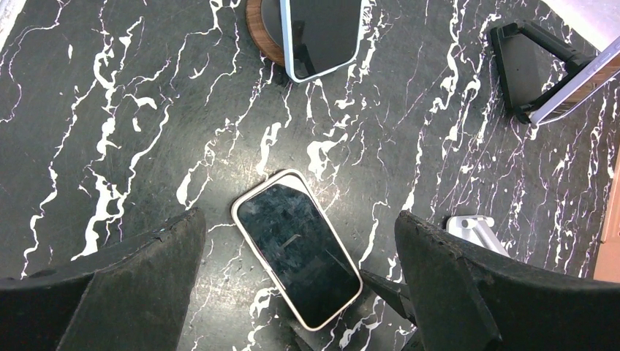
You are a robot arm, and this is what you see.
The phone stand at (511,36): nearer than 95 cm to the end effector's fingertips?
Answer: yes
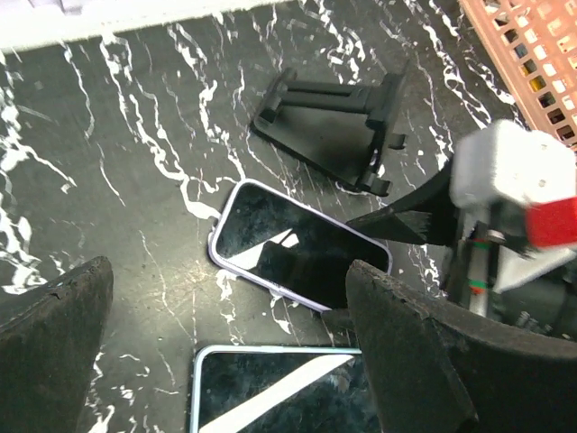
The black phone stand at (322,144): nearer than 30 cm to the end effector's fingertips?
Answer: yes
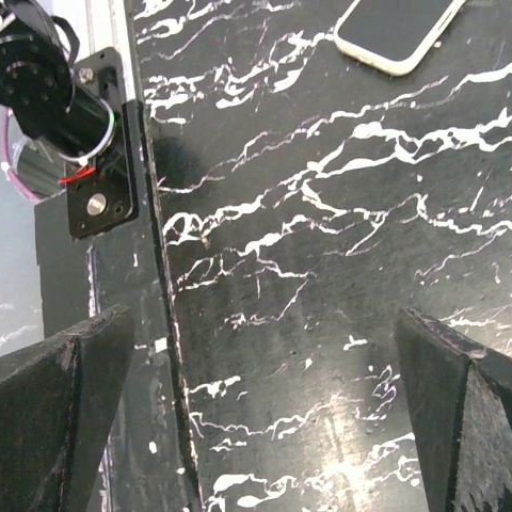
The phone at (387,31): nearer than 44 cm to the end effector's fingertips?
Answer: yes
